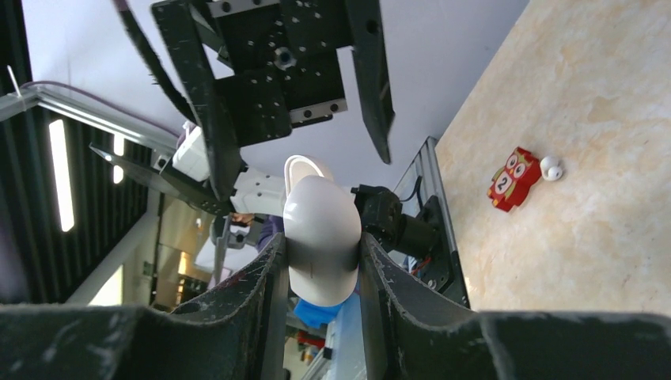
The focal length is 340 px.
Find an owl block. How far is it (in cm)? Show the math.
Pixel: (516, 177)
Opposite edges: (495, 207), (532, 155)
Span in the image = √((532 - 495)² + (207 - 155)²) = 64 px
Real span ≈ 7.1 cm
Distance from the camera = focal length × real span / span in the image = 340 × 7.1 / 64 = 37.7 cm
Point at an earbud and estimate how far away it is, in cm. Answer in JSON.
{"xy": [551, 169], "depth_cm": 35.1}
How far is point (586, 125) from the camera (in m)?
0.34
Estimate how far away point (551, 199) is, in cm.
35.1
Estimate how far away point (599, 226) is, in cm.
28.7
